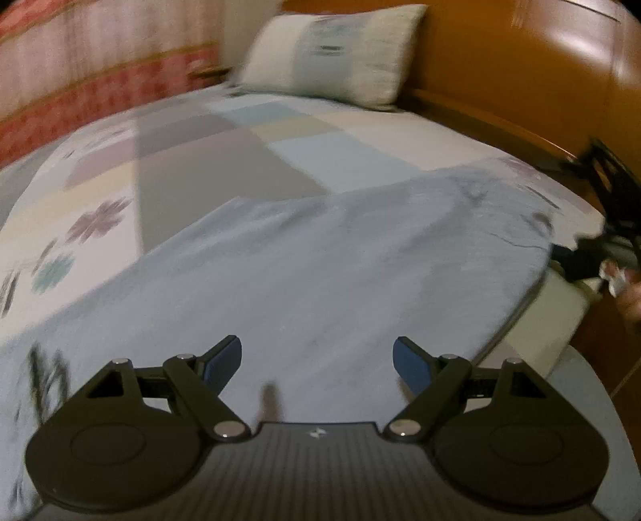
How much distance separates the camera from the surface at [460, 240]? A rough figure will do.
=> Approximately 28cm.
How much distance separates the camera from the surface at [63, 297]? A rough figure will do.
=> Approximately 23cm.
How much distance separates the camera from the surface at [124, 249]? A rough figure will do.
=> Approximately 29cm.
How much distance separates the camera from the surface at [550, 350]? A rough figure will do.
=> Approximately 20cm.
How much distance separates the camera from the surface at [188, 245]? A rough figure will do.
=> Approximately 28cm.
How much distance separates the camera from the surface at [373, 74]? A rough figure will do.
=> Approximately 65cm.
